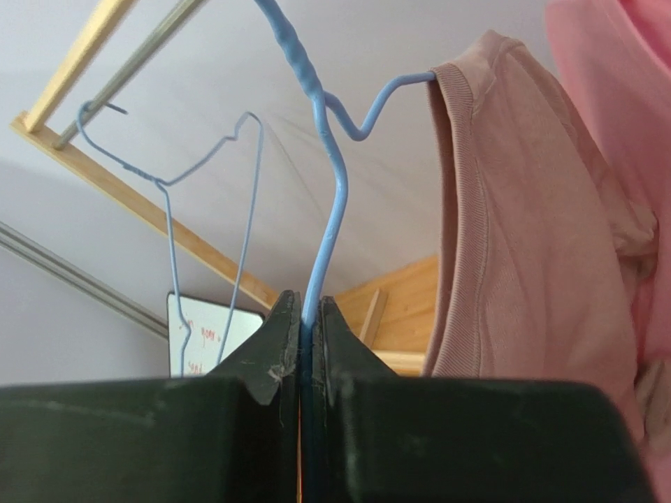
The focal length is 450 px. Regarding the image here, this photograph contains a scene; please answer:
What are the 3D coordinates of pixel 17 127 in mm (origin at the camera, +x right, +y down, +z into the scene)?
(-337, -132, 457)

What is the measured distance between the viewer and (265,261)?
2.913 feet

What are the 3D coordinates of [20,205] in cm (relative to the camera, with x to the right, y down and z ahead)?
(-60.6, -9.0, 83.0)

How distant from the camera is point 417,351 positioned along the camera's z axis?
0.72 m

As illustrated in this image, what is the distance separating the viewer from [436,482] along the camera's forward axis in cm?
3.0

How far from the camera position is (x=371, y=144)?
0.66 m

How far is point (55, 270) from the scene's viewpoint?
0.94m

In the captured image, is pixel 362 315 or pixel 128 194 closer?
pixel 128 194

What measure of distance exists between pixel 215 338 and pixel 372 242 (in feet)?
1.12

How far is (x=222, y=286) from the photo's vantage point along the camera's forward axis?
37.66 inches

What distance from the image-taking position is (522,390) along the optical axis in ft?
0.11

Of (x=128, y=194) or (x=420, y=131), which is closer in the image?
(x=128, y=194)

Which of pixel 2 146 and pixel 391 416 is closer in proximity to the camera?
pixel 391 416

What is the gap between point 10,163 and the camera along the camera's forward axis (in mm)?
751

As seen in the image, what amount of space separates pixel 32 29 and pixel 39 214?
0.40 meters

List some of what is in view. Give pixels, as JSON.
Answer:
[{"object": "hanger", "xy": [339, 204]}]

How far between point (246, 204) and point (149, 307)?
1.511ft

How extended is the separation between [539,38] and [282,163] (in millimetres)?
380
